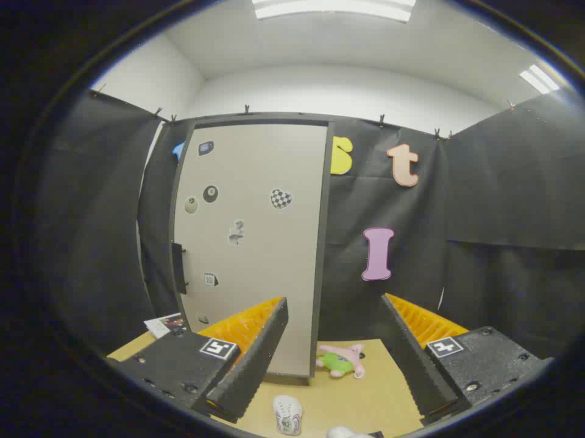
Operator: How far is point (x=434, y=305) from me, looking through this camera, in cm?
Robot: ~82.8 cm.
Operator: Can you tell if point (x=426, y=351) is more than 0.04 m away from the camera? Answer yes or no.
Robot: Yes.
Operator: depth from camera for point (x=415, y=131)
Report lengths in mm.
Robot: ~884 mm.
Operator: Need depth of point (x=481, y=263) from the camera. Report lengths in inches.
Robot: ~22.7 in.
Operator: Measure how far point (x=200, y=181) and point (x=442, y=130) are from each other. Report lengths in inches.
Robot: ~53.6 in.
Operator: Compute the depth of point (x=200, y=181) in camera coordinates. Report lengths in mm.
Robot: ~443 mm.
